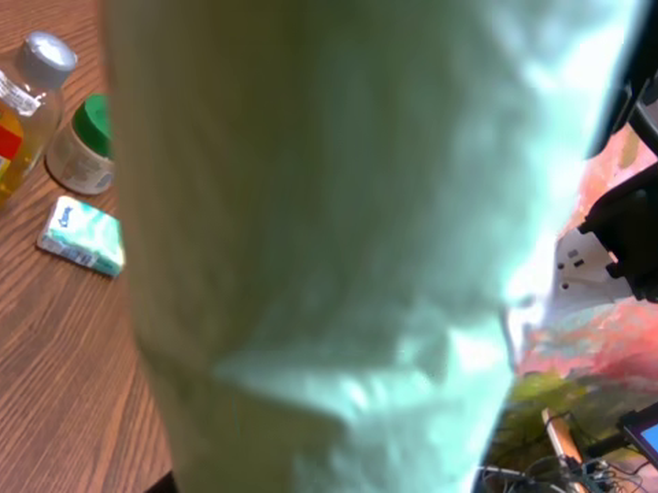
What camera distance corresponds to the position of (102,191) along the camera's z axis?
0.457m

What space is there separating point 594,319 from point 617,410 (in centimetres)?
40.3

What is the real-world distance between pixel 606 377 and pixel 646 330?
0.634ft

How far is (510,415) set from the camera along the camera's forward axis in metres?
1.438

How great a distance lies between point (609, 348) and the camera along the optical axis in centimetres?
128.5

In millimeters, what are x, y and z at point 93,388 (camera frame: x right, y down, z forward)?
(-191, 115, 355)

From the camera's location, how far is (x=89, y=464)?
0.322m

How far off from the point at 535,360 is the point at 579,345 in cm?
12.6

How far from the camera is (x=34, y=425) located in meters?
0.308

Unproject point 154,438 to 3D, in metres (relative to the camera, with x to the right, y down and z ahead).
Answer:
(-0.148, 0.163, 0.371)

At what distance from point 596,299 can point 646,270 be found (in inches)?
1.67

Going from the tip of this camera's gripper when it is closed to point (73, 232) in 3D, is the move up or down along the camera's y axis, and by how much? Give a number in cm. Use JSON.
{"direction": "up", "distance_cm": 4.7}

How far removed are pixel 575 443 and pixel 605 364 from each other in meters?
0.313

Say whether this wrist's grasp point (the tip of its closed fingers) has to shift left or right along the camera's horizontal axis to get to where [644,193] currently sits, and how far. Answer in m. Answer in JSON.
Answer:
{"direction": "right", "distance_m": 0.255}

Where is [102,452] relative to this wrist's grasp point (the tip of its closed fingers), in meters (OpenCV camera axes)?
(-0.170, 0.124, 0.238)

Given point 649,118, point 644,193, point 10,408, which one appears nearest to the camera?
point 649,118

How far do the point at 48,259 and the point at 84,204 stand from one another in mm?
60

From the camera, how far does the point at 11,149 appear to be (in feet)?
1.028

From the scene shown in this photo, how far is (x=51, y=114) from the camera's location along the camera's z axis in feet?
1.014

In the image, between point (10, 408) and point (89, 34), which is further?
point (89, 34)

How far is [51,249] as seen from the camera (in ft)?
1.256

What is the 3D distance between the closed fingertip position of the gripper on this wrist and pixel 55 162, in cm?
43.6

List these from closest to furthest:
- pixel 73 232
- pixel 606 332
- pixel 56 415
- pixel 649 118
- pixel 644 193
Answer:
pixel 649 118 → pixel 56 415 → pixel 644 193 → pixel 73 232 → pixel 606 332

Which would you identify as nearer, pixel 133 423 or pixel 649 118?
pixel 649 118

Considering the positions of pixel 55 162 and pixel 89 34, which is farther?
pixel 89 34

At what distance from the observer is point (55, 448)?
1.019 ft

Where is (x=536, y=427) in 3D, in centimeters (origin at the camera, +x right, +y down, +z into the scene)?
(67.8, 59.3, 146.1)
